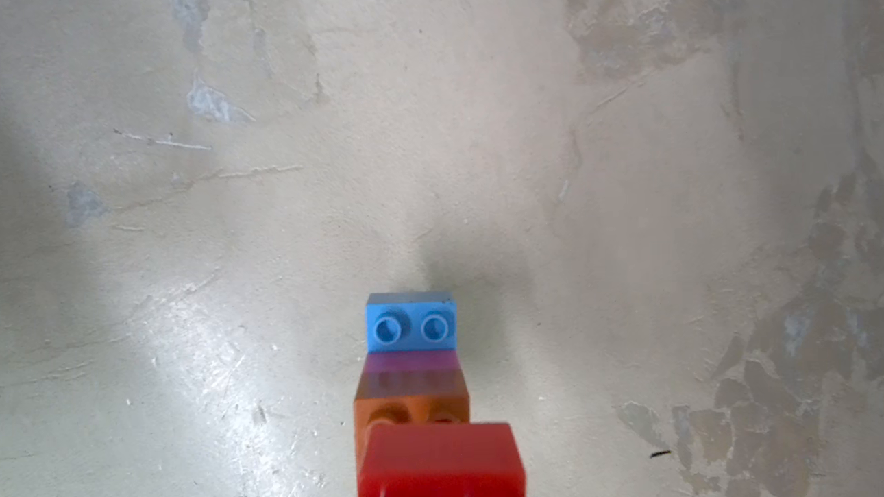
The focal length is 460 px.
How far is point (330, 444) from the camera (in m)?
0.227
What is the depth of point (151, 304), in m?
0.211
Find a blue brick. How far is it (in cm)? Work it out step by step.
Location: (408, 321)
Edge pixels: (366, 323), (455, 320)
Span in pixels = √((455 − 366)² + (323 − 320)²) = 89 px
True span ≈ 3.1 cm
Depth = focal length × true span / span in pixels = 460 × 3.1 / 89 = 16.0 cm
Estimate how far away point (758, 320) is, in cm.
23.7
